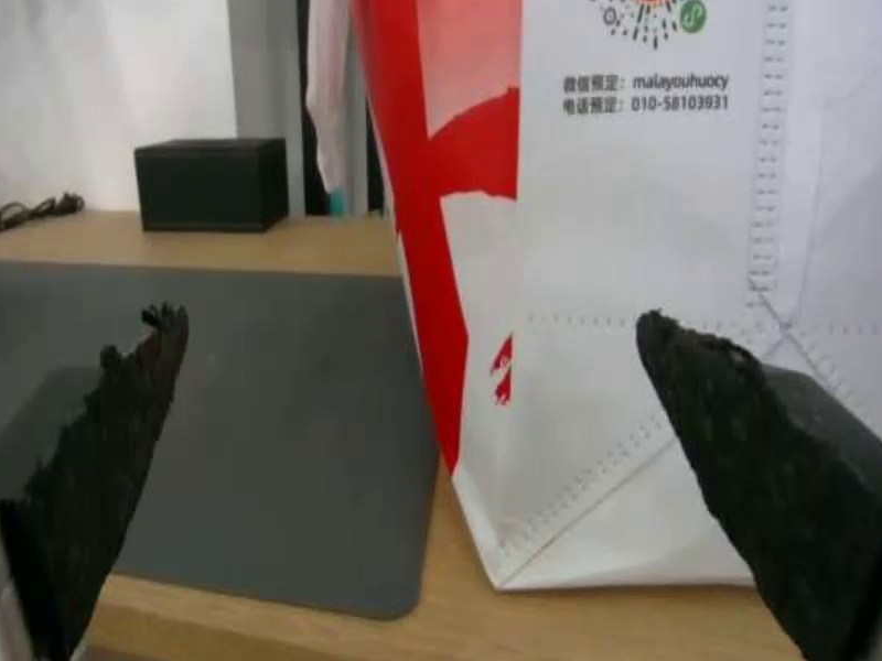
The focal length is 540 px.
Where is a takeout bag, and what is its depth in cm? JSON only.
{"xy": [635, 120], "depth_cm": 21.1}
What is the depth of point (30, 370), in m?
0.467
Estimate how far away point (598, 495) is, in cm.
24.2
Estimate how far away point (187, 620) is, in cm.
26.2
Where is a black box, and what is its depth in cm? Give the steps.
Location: (197, 184)
Edges: (138, 185), (287, 185)
Span in the image = 287 - 138 = 149 px
True span ≈ 22.4 cm
Distance from the camera = focal length × true span / span in the image = 540 × 22.4 / 149 = 81.2 cm
